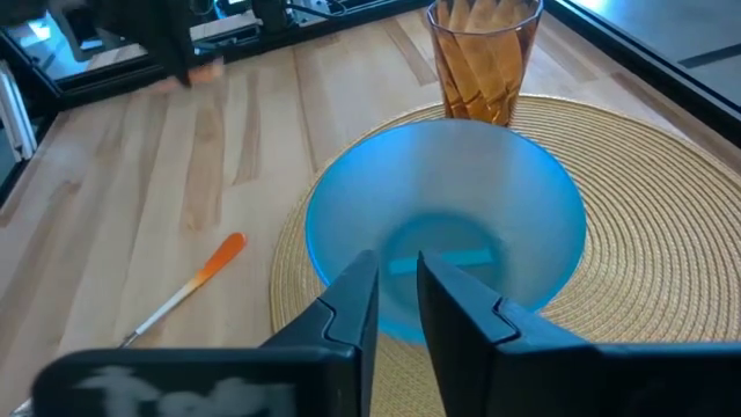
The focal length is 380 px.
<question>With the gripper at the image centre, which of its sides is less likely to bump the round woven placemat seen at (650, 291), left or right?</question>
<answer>left</answer>
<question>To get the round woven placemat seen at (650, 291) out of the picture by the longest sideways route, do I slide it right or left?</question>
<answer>left</answer>
